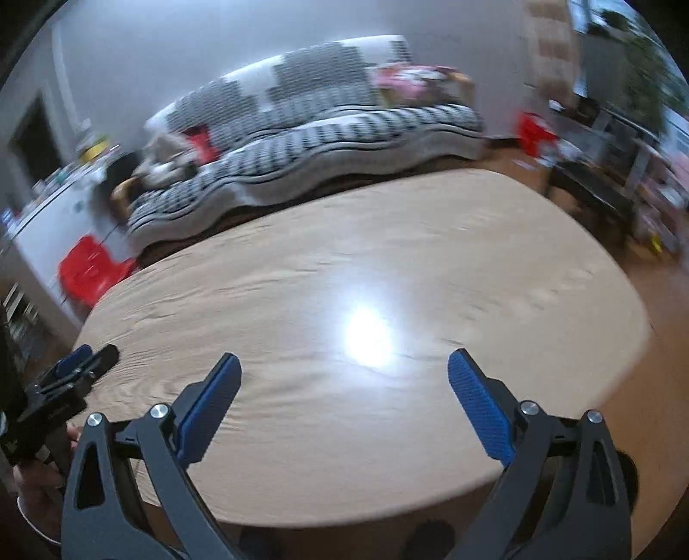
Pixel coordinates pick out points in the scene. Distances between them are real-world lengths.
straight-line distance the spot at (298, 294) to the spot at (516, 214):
39.1 cm
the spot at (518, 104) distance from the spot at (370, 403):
236.6 cm
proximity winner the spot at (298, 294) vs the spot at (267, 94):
The spot at (298, 294)
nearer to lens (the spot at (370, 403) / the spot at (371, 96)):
The spot at (370, 403)
